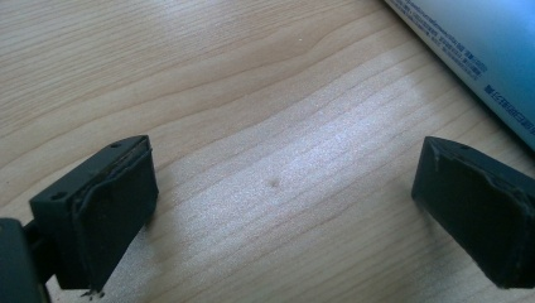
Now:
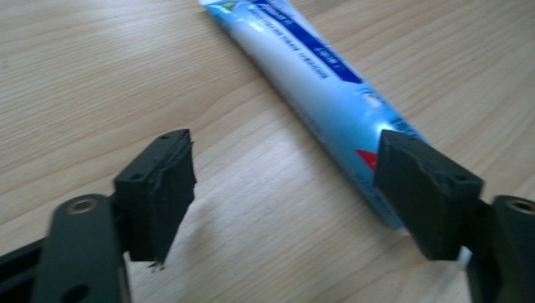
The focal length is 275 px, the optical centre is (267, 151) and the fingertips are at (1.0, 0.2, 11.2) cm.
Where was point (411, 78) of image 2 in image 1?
out of view
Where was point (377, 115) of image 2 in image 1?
out of view
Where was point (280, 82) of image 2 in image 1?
[421, 8]
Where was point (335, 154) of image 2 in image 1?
[496, 102]
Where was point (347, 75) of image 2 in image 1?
out of view
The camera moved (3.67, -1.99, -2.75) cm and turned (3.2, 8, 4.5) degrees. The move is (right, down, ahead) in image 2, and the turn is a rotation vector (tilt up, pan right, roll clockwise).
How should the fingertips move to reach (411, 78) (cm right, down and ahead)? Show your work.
Match in image 1: out of view, so can't triangulate
Estimated depth ≈ 18.8 cm
Right of the camera ≈ 10.0 cm
Down from the camera ≈ -5.0 cm
Offset = (right, down, depth) - fingertips = (10.0, -5.0, 18.8) - (1.0, 0.2, 11.2) = (9.0, -5.2, 7.6) cm
If I closed now, would that point be between the fingertips? no
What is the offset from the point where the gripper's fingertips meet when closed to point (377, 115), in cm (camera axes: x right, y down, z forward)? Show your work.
Match in image 1: out of view, so can't triangulate
Estimated depth ≈ 13.0 cm
Right of the camera = (x - centre x) × depth / focal length = (377 - 267) × 13.0 / 275 = 5.2 cm
Down from the camera = (y - centre y) × depth / focal length = (115 - 151) × 13.0 / 275 = -1.7 cm
Offset = (right, down, depth) - fingertips = (5.2, -1.7, 13.0) - (1.0, 0.2, 11.2) = (4.2, -1.9, 1.8) cm
If I closed now, would that point be between the fingertips? no
